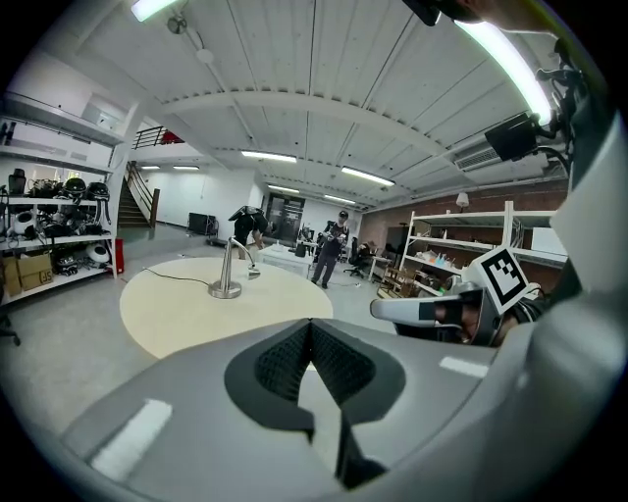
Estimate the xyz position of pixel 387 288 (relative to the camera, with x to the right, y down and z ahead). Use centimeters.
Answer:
(191.0, 104.6, 334.0)

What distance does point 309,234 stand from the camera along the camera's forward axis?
4.416 metres

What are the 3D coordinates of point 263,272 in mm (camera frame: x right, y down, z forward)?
(-336, 185, 1033)

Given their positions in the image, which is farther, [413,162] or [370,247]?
[370,247]

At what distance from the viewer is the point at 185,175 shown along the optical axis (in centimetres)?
407.1

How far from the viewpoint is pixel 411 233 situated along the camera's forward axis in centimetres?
311.4

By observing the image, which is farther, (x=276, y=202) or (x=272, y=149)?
(x=276, y=202)

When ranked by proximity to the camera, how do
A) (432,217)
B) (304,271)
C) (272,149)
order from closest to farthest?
(304,271)
(432,217)
(272,149)

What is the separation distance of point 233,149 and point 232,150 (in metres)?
0.041

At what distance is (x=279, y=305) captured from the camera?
63.1cm

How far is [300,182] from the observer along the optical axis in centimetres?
525.9

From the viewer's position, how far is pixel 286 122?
2.200 meters

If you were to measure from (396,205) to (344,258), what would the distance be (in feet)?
9.420

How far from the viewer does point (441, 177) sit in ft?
8.315

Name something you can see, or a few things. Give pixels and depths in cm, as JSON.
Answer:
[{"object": "lamp", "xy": [228, 274], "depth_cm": 60.2}]

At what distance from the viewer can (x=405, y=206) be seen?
4123 millimetres

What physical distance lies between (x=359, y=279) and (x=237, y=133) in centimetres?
502.1

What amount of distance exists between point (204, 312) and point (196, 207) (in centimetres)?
549.4
